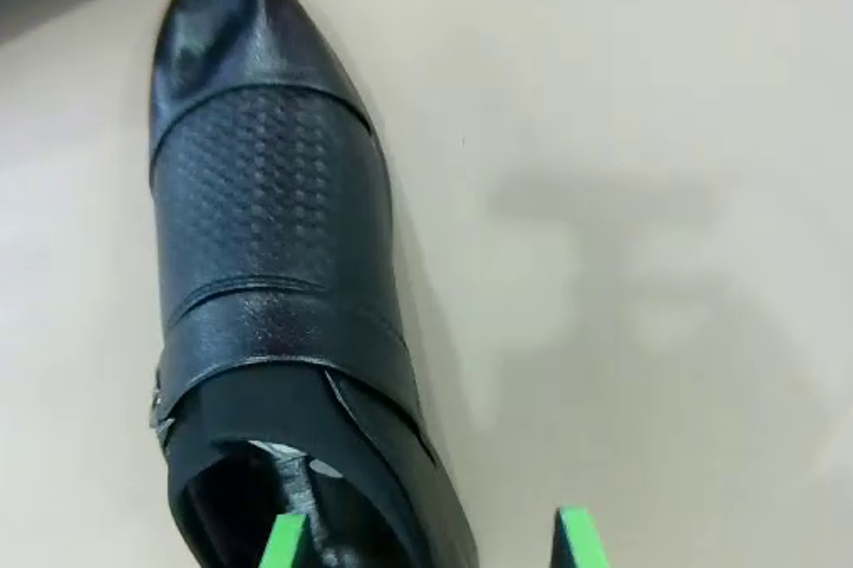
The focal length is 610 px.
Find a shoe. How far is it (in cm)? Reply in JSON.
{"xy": [289, 413], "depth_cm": 13.5}
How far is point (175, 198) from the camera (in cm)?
17.1
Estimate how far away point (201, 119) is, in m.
0.172
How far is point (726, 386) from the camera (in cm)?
20.7
